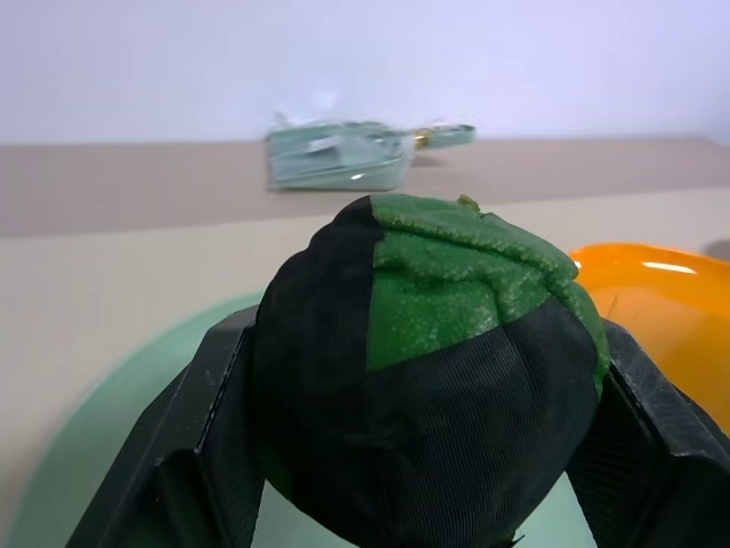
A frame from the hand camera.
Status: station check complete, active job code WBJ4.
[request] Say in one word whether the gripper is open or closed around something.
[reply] Closed
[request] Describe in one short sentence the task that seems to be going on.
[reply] The gripper seems to be picking up or placing a round object over a pale green plate.
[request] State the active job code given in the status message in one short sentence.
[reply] The active job code is WBJ4.
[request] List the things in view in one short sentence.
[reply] In view are a round green and black object between gripper fingers, a pale green plate, an orange dish, and a pale green item in clear plastic on a table.
[request] Is it the point at (560, 355) or the point at (92, 410) that's closer to the camera?
[reply] the point at (560, 355)
